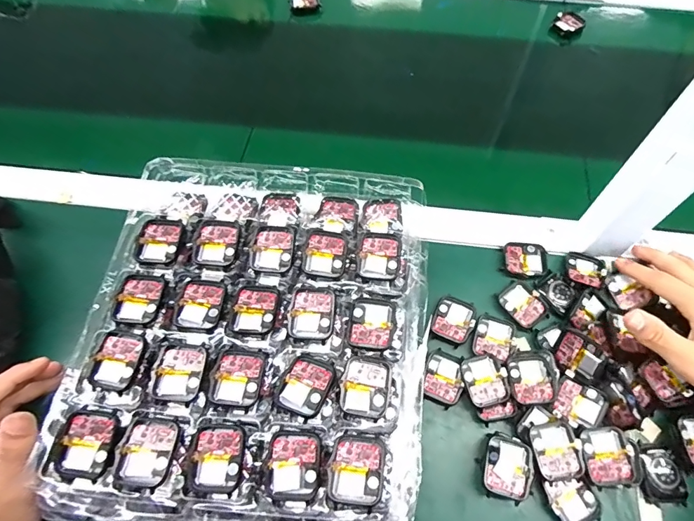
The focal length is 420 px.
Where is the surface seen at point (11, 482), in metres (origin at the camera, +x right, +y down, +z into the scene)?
(-0.230, 0.153, 0.304)

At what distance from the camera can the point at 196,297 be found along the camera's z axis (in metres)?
0.36

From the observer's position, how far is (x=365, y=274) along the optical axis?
36.1 cm

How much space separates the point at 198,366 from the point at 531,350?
289 mm

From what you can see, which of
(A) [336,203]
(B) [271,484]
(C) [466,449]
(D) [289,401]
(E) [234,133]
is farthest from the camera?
(E) [234,133]

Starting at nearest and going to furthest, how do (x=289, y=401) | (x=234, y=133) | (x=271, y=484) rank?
(x=271, y=484), (x=289, y=401), (x=234, y=133)

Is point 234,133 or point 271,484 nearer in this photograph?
point 271,484

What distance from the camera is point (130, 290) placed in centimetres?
36.1

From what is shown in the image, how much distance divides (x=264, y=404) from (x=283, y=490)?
0.06 meters

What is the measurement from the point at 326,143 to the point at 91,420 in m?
0.37

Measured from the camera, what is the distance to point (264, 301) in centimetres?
35.8

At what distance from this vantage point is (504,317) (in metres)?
0.39

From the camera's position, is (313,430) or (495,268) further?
(495,268)

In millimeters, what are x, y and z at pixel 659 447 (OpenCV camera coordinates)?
(264, 157, 334)

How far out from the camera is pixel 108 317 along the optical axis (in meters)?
0.35

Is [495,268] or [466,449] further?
[495,268]

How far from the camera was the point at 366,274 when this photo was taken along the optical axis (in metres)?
0.36

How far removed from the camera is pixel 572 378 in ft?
1.15

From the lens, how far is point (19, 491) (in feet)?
1.01

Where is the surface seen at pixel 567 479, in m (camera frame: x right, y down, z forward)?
(0.177, 0.176, 0.323)

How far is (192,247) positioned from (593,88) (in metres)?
0.62

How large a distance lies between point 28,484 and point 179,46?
101.0cm

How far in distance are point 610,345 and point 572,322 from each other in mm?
37
